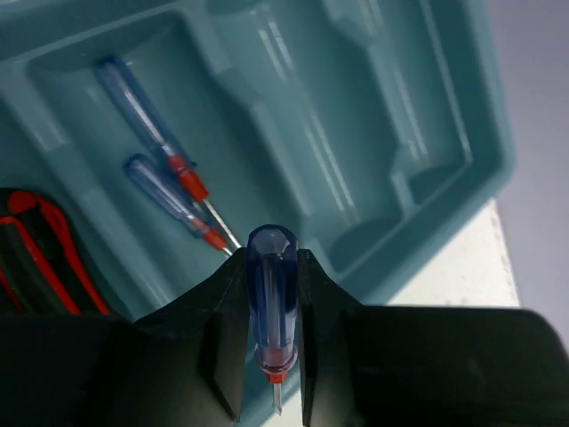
Q: Is the separation between the long rectangular teal plastic tray at 444,133 and the camera under 30 inches?
a: Yes b: No
A: a
Q: Work out how far the spot at 396,237 is from the long rectangular teal plastic tray at 444,133.
a: 5.8 inches b: 3.6 inches c: 2.3 inches d: 1.4 inches
A: a
Q: Depth check: is the spot at 326,248 in front of the spot at 231,154 from the camera's point of view?
a: No b: Yes
A: a
Q: How far from the camera would you say the spot at 501,332 is?
a: 3.7 inches b: 2.2 inches c: 1.3 inches
A: c
